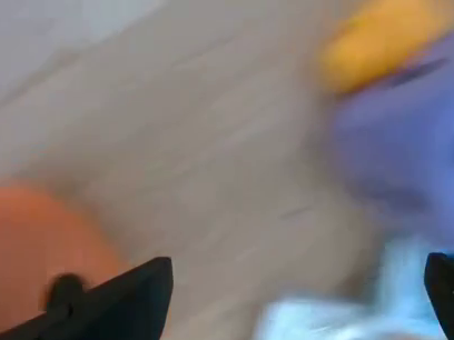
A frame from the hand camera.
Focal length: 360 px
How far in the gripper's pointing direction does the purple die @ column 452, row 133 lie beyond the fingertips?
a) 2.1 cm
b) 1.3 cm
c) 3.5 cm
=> c
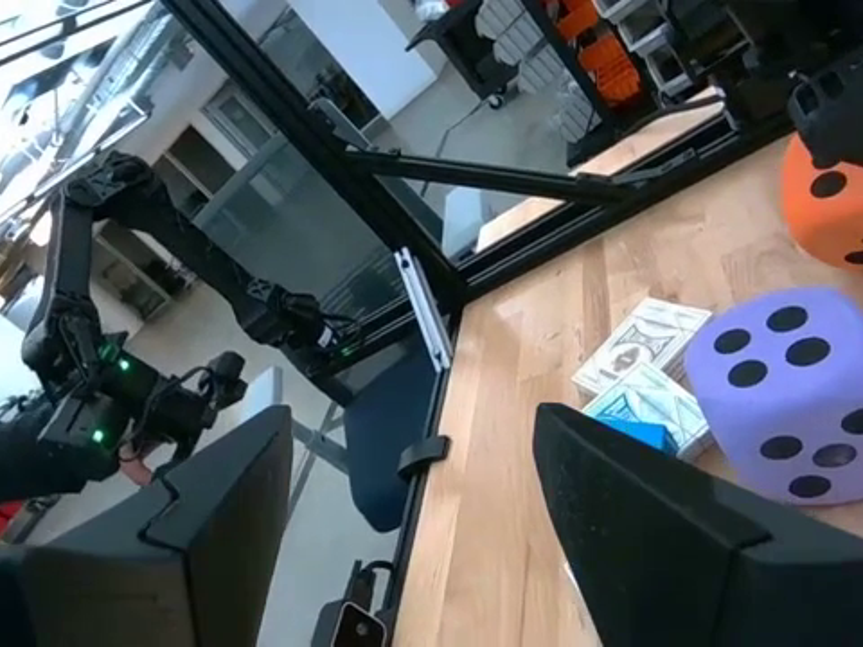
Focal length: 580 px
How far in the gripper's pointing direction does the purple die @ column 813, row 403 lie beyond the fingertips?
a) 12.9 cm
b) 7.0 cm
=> a
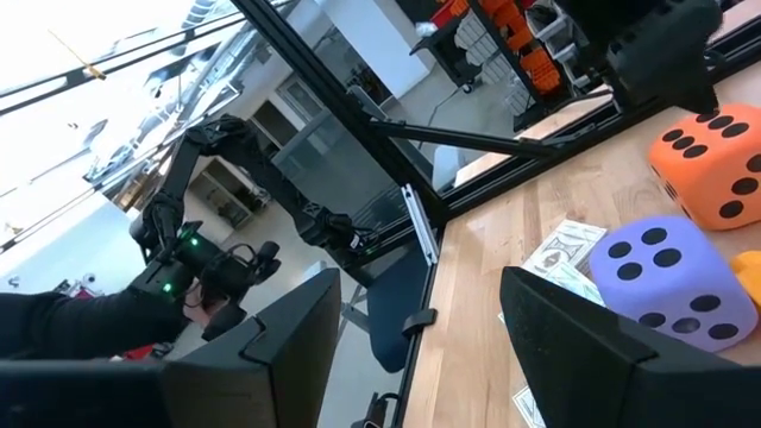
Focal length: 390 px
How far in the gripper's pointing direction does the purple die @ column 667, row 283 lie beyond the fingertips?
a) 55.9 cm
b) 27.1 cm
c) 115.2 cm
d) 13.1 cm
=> d
